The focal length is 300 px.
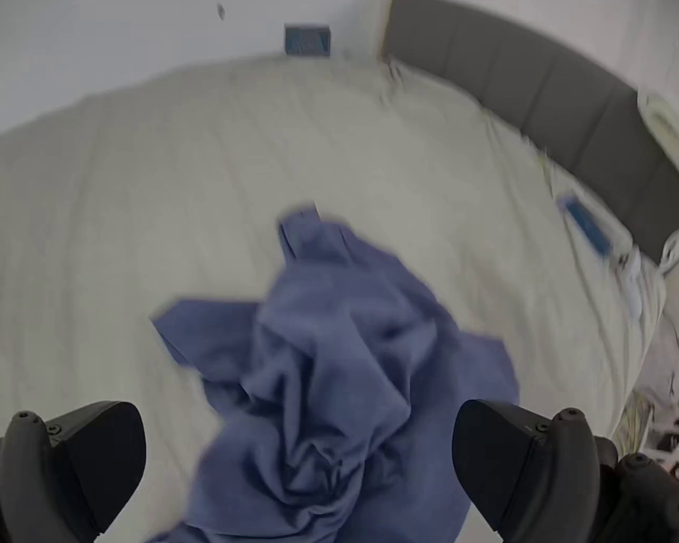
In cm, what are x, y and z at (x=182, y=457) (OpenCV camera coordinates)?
(-11.7, 14.9, 18.3)

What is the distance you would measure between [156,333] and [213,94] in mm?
588

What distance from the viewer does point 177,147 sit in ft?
1.343

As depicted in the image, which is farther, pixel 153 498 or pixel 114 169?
pixel 114 169

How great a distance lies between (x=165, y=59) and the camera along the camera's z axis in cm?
65.7

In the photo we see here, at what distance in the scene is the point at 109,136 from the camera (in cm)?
41.5

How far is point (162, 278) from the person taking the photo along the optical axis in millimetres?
269

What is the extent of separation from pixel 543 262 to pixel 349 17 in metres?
1.054

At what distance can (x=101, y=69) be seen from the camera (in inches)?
21.89

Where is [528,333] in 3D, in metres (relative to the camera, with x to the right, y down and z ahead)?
(0.234, 0.077, 0.322)

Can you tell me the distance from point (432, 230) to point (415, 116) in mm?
379

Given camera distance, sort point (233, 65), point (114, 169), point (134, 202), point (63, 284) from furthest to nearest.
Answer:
point (233, 65) → point (114, 169) → point (134, 202) → point (63, 284)

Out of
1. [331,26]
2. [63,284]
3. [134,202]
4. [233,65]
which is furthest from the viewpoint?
[331,26]

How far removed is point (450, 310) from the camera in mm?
321

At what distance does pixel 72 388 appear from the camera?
0.179m

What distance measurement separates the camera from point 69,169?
34.2 cm

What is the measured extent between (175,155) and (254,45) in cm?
68.8

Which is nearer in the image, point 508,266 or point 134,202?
point 134,202

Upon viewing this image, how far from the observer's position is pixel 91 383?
0.189 meters

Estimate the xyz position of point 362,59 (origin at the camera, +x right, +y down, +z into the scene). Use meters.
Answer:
(0.117, -0.845, 1.004)

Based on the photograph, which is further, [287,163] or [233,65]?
[233,65]

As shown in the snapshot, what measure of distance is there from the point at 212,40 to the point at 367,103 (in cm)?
57.0

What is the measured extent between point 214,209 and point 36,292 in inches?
9.50
